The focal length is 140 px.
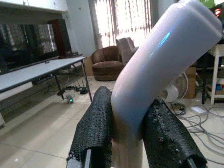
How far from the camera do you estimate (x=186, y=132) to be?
0.065 m

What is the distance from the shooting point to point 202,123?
4.013ft

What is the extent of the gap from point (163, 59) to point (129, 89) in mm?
21

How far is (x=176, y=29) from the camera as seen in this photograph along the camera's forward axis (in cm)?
6.2

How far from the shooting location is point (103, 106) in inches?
3.10

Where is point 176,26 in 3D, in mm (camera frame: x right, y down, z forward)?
(28, -25, 62)

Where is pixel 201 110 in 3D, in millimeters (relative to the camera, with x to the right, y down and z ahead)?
(848, 261, 1348)

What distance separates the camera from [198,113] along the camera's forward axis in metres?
1.335

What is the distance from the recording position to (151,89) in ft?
0.223

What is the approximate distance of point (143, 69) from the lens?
0.067 metres

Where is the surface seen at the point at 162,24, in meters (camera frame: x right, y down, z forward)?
(0.024, -0.028, 0.067)

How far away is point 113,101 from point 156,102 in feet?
0.077

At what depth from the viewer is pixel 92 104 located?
0.091 meters

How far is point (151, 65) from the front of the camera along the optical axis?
66mm

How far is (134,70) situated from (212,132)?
1.360 metres

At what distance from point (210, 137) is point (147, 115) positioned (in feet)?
4.284

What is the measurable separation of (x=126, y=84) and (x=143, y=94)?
0.010 metres

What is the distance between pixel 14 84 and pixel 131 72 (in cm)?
118.2
